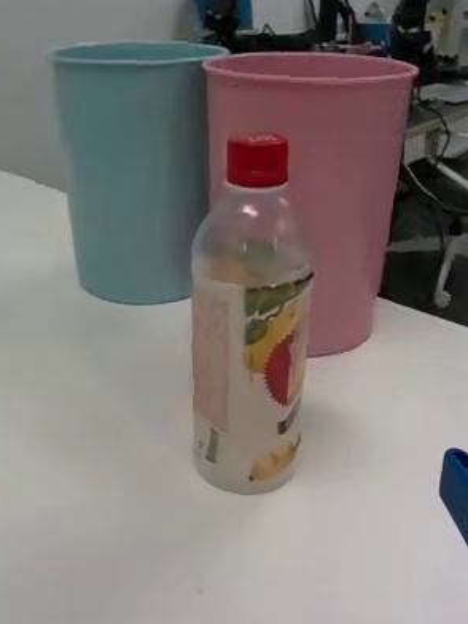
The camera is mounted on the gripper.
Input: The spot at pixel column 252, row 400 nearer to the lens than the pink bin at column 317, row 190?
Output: Yes
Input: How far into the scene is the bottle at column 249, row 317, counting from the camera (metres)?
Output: 0.326
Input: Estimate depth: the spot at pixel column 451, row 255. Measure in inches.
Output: 97.5
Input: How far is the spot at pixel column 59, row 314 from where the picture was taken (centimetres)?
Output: 57.4
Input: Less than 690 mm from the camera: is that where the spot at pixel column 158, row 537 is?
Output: Yes
